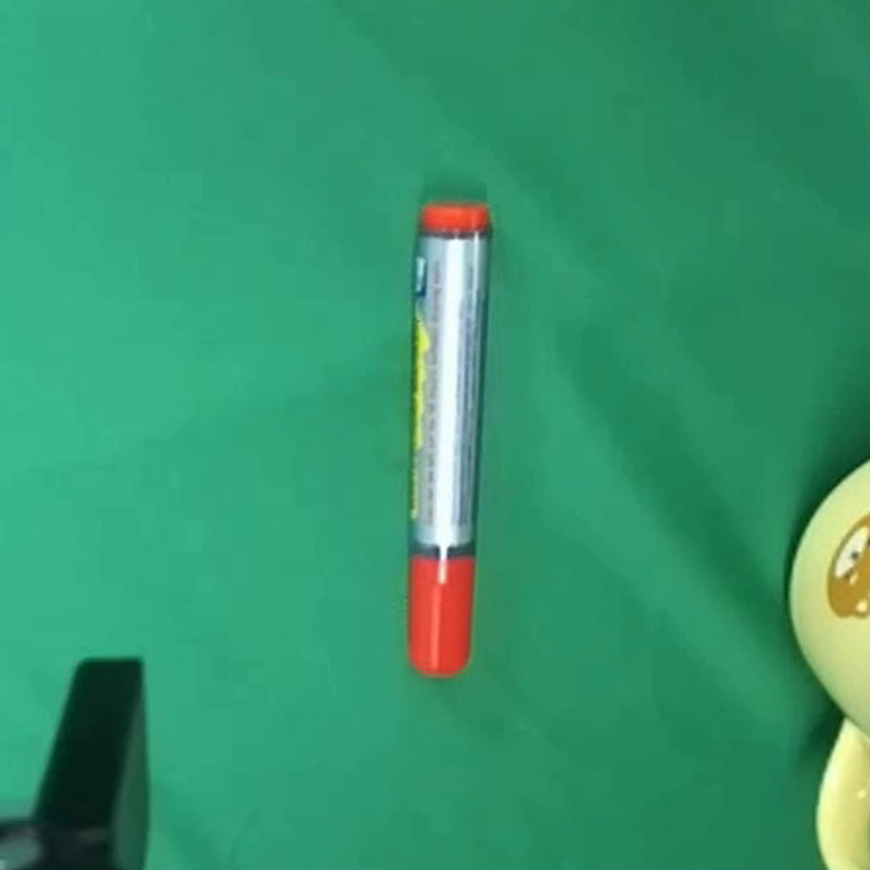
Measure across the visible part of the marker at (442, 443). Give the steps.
Real size ≈ 12.9 cm
Opposite edges: (432, 675), (454, 205)
Size in pixels = √((454 − 432)² + (675 − 205)²) = 471 px
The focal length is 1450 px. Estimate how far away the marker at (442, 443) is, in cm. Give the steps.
Distance = focal length × real size / size in pixels = 1450 × 12.9 / 471 = 39.7 cm
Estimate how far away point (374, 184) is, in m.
0.37
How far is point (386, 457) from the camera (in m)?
0.40
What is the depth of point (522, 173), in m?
0.37
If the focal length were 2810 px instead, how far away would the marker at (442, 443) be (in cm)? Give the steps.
Distance = focal length × real size / size in pixels = 2810 × 12.9 / 471 = 77.0 cm
